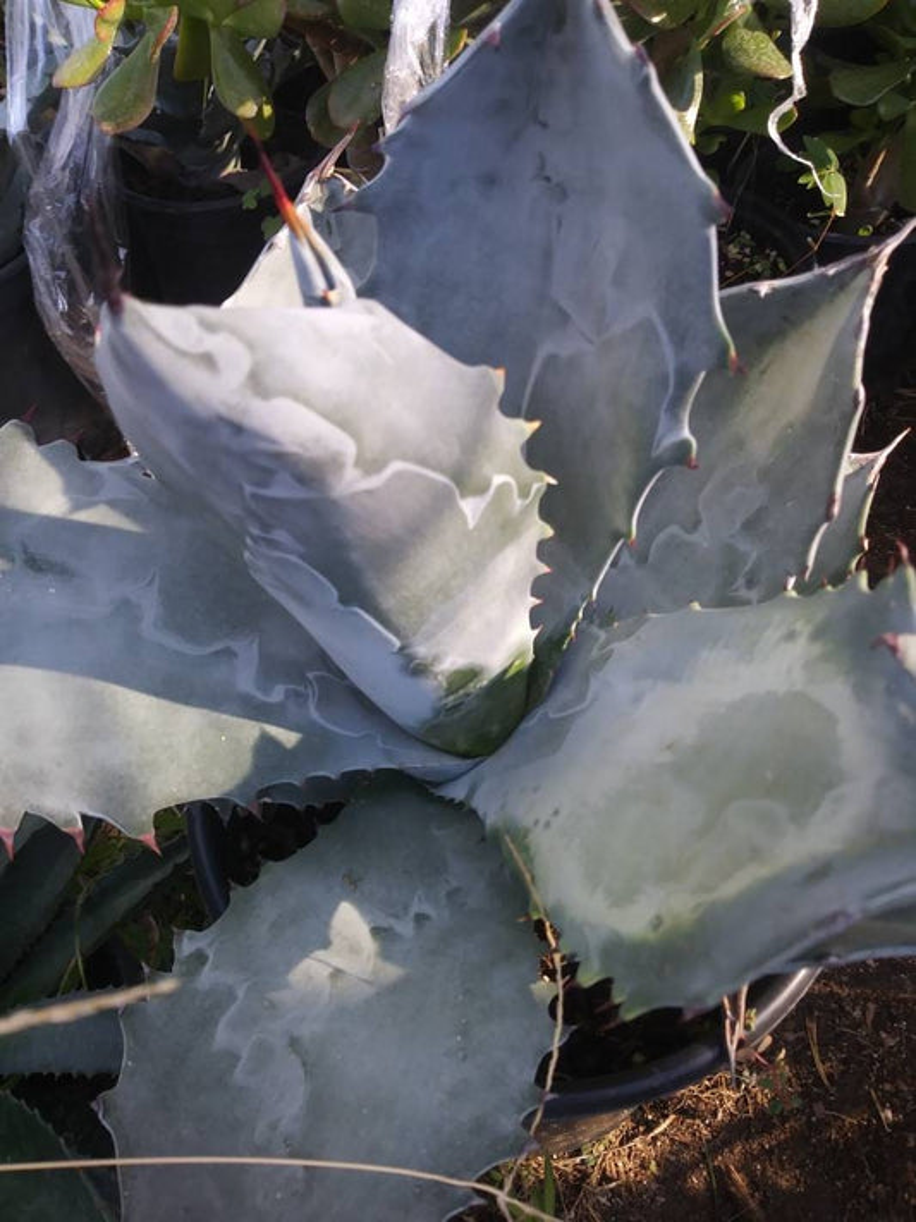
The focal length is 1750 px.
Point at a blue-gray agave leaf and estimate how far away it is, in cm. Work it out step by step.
Pixel: (353, 492)
Edges: (129, 299), (525, 698)
Size in pixels = √((525 - 129)² + (698 - 299)²) = 562 px
Physical size ≈ 20.6 cm
Distance from the camera = focal length × physical size / size in pixels = 1750 × 20.6 / 562 = 64.1 cm
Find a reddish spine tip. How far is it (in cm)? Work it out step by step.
Pixel: (277, 188)
Edges: (246, 124), (299, 236)
Size in pixels = √((299 - 246)² + (236 - 124)²) = 124 px
Physical size ≈ 4.1 cm
Distance from the camera = focal length × physical size / size in pixels = 1750 × 4.1 / 124 = 57.9 cm
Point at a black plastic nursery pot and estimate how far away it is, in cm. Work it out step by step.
Pixel: (583, 1056)
Edges: (186, 824), (707, 1076)
Size in pixels = √((707 - 186)² + (1076 - 824)²) = 579 px
Physical size ≈ 27.9 cm
Distance from the camera = focal length × physical size / size in pixels = 1750 × 27.9 / 579 = 84.3 cm
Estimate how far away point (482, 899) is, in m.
0.76
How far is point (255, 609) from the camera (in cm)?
77.7
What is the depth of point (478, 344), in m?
0.74
